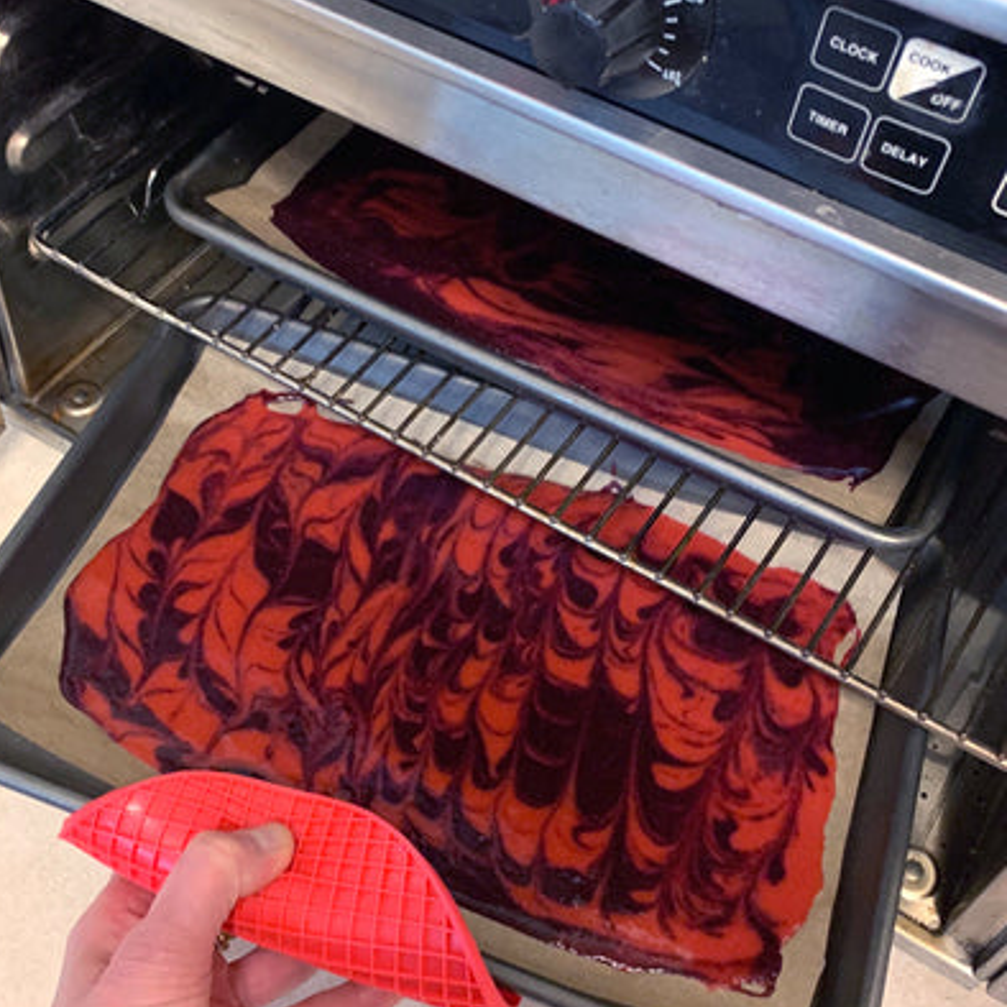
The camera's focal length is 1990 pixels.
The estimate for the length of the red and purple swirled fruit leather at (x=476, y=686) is 34.4 centimetres.
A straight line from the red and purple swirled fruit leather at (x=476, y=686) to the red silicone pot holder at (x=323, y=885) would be 15.8 centimetres long.
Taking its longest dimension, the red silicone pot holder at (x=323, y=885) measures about 17.6 centimetres.
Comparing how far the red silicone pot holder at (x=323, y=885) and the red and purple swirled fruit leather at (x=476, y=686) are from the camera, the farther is the red and purple swirled fruit leather.
